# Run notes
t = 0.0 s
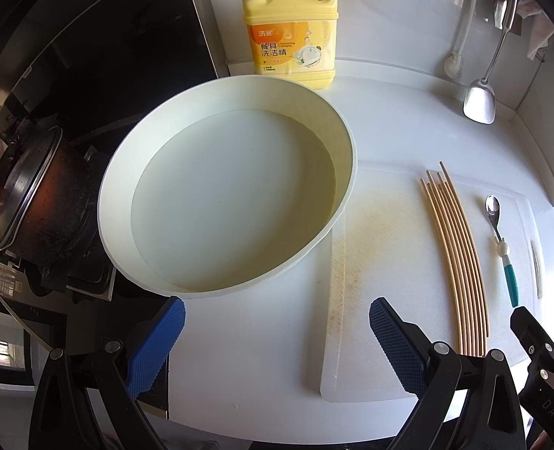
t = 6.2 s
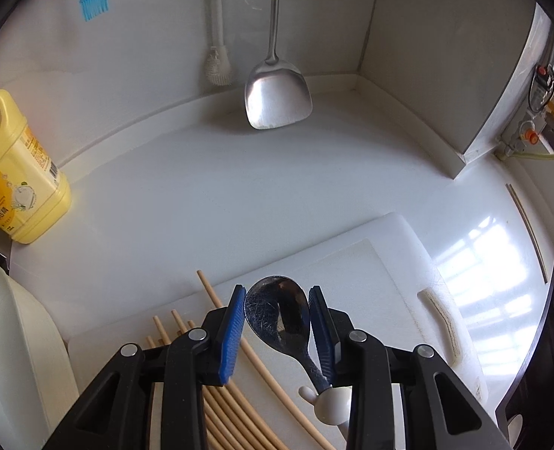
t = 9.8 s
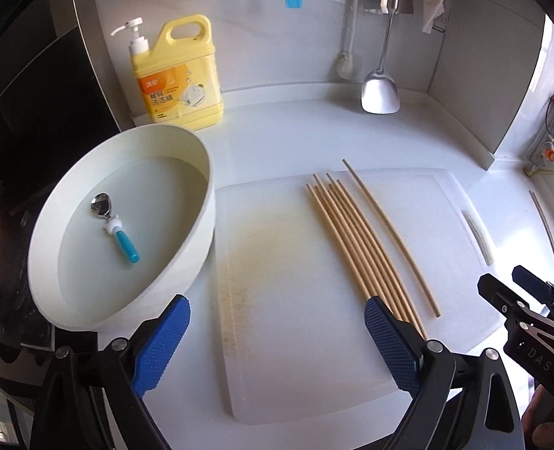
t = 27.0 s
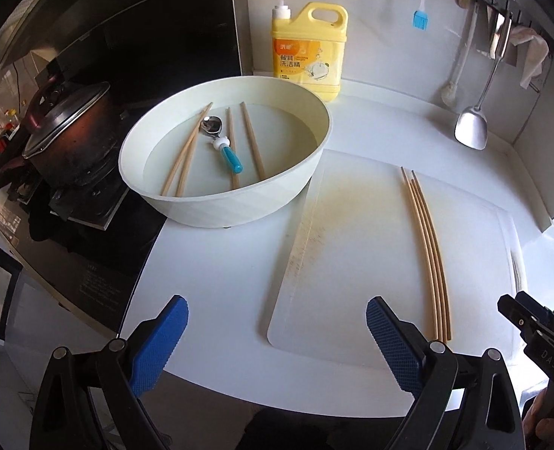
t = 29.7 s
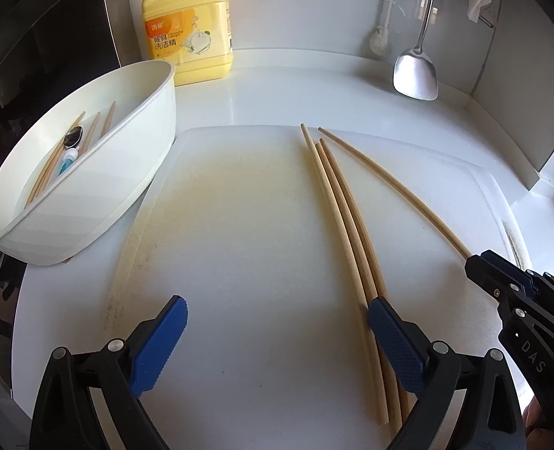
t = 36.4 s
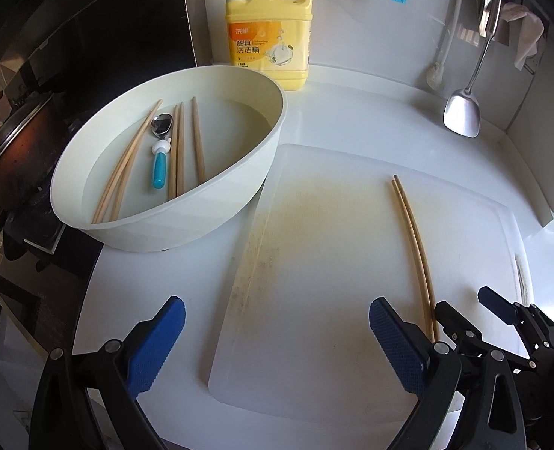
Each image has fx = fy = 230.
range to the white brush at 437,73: 298 millimeters.
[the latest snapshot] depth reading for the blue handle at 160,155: 216 millimeters.
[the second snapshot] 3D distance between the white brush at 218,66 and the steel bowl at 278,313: 303 millimeters.
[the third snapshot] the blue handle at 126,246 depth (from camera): 205 millimeters.
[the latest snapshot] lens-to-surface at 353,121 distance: 312 millimeters.
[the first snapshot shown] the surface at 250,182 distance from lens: 253 millimeters.
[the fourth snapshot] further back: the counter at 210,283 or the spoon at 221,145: The spoon.
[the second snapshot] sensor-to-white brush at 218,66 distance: 247 millimeters.
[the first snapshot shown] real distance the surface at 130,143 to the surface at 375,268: 334 millimeters.
